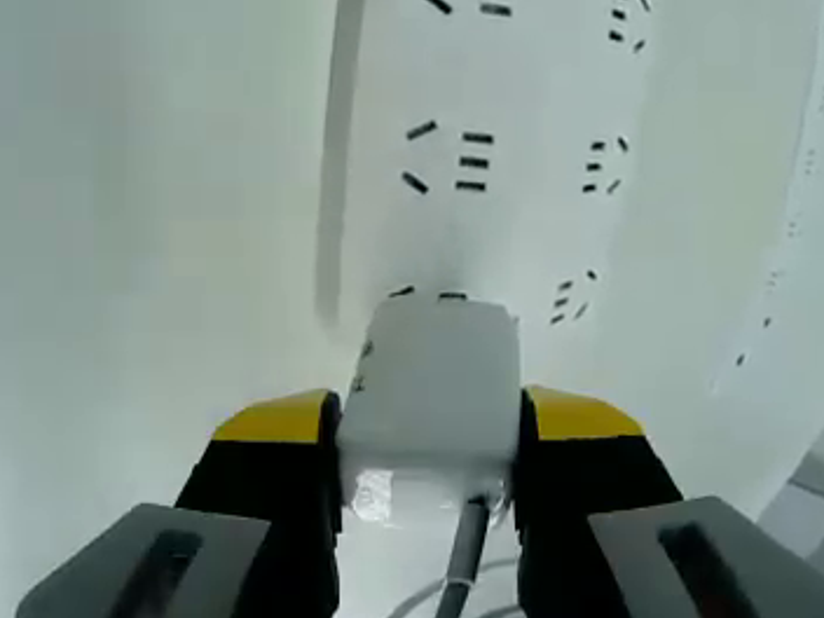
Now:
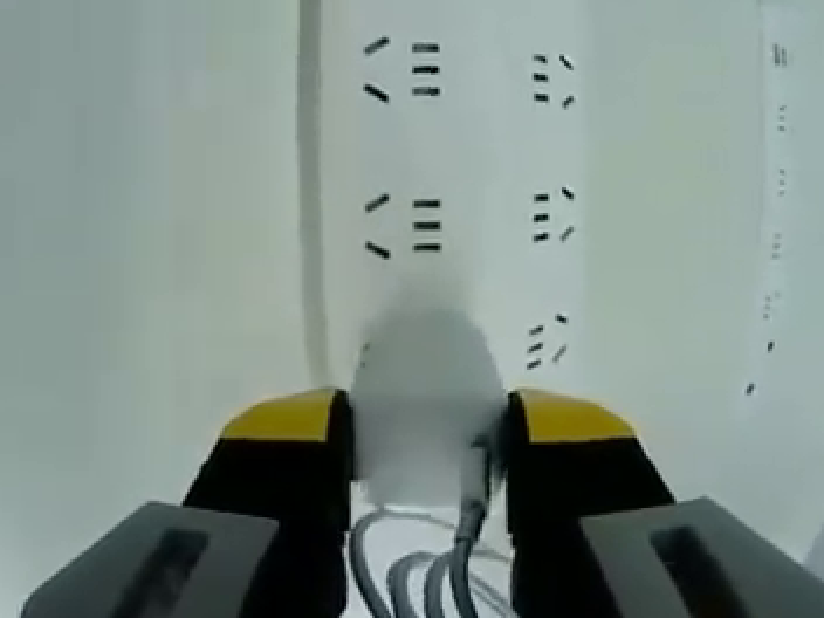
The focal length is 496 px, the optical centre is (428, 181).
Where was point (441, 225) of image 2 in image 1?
[489, 164]
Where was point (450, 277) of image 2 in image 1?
[490, 221]
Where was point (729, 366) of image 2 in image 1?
[725, 335]
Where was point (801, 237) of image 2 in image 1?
[816, 221]
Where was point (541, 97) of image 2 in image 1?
[616, 35]
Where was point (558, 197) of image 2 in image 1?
[613, 147]
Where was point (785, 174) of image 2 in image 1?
[815, 156]
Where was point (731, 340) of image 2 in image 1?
[732, 311]
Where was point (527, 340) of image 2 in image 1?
[555, 294]
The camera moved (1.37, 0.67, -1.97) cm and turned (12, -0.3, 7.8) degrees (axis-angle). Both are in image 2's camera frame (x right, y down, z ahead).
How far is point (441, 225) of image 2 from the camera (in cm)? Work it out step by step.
Same point in image 1: (489, 164)
Lens distortion: small
With the camera's turn undone = (489, 164) rotated by (-12, 0.3, -7.8) degrees = (497, 260)
Disparity in x = 497 − 441 = 56 px
Pixels from centre = 497 − 428 = 69 px
Depth = (focal length × move right − pixels from centre × move ahead) / disparity = (496 × 1.37 − 69 × (-1.97)) / 56 = (679.52 − (-135.93)) / 56 = 815.45 / 56 = 14.6 cm
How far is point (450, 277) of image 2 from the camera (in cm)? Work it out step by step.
Same point in image 1: (490, 221)
Lens distortion: small
With the camera's turn undone = (490, 221) rotated by (-12, 0.3, -7.8) degrees = (507, 319)
Disparity in x = 507 − 450 = 57 px
Pixels from centre = 507 − 428 = 79 px
Depth = (focal length × move right − pixels from centre × move ahead) / disparity = (496 × 1.37 − 79 × (-1.97)) / 57 = (679.52 − (-155.63)) / 57 = 835.15 / 57 = 14.7 cm
